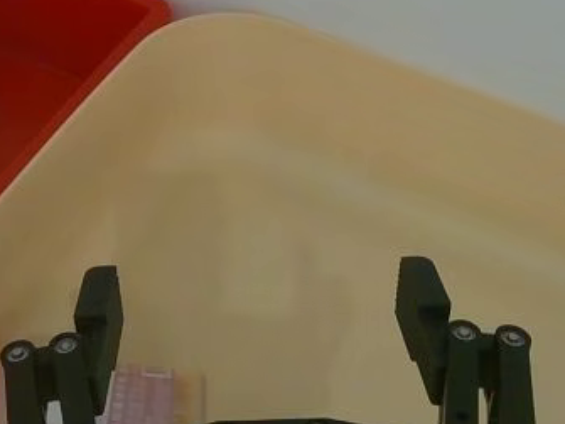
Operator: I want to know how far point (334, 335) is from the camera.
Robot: approximately 29.6cm
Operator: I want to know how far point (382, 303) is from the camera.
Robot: approximately 30.8cm
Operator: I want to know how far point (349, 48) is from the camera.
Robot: approximately 28.5cm
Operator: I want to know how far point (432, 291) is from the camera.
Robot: approximately 16.3cm
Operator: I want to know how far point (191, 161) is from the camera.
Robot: approximately 32.6cm
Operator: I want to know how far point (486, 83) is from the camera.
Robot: approximately 28.8cm
